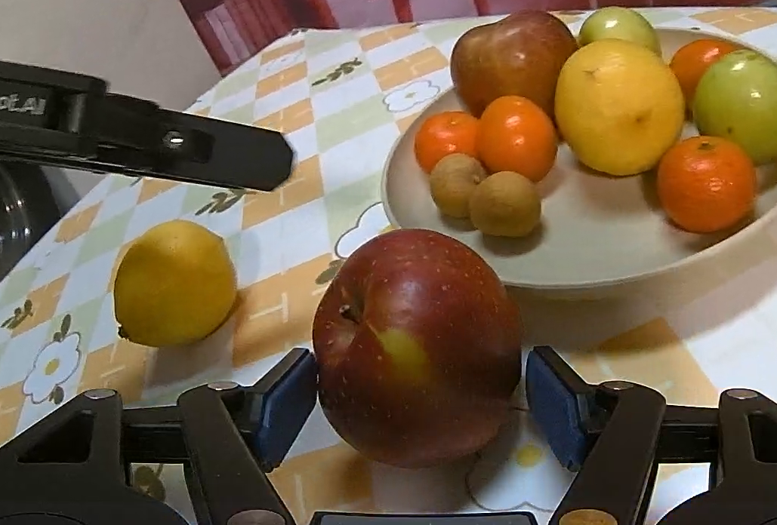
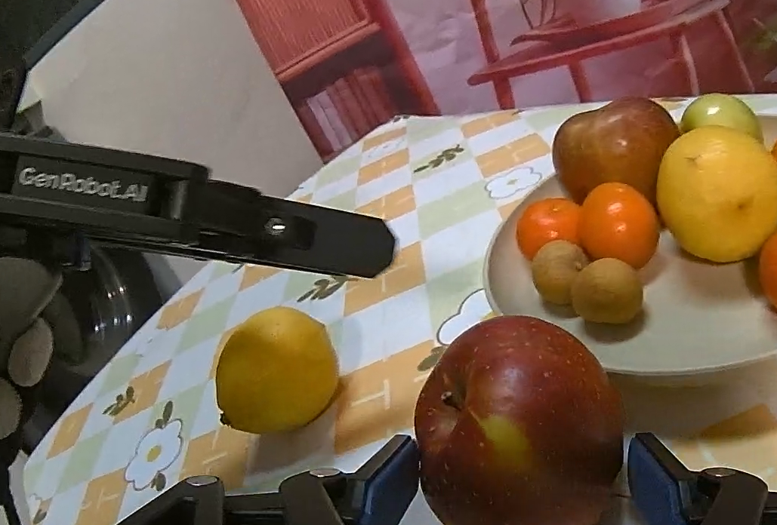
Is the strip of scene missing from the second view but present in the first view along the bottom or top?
Bottom.
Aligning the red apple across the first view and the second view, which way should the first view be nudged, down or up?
Down.
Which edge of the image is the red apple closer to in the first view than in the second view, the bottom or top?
Top.
